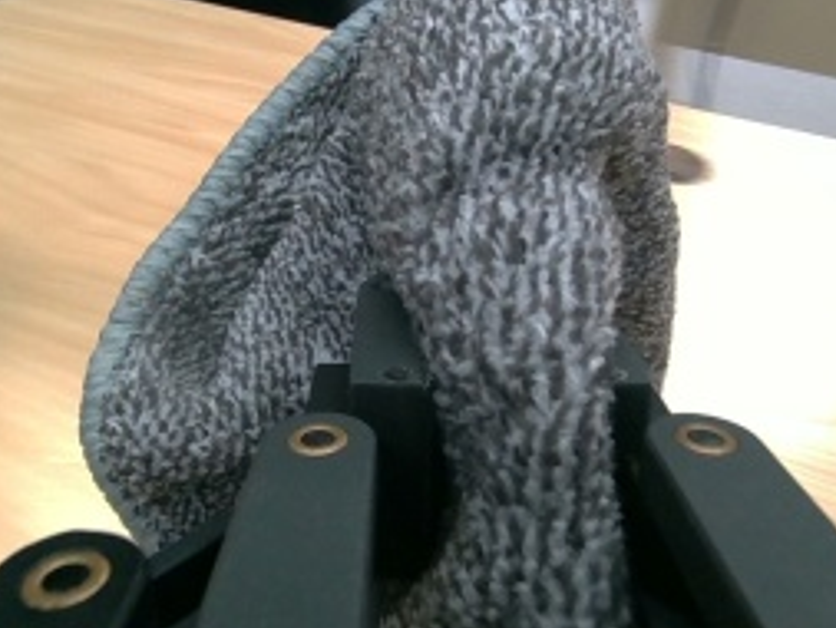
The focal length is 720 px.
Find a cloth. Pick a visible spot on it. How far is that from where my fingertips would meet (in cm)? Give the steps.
Where the fingertips would meet: at (467, 325), depth ≈ 11.2 cm
Cloth: at (457, 219), depth ≈ 8.2 cm
Ahead = object depth - fingertip depth = 8.2 - 11.2 = -3.0 cm
Right of the fingertips ≈ -0.4 cm
Down from the fingertips ≈ -1.4 cm
Distance = √(ahead² + right² + down²) = √((-3.0)² + (-0.4)² + (-1.4)²) = 3.3 cm
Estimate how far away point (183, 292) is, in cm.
10.7
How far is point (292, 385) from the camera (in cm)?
10.7
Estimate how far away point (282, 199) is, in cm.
11.5
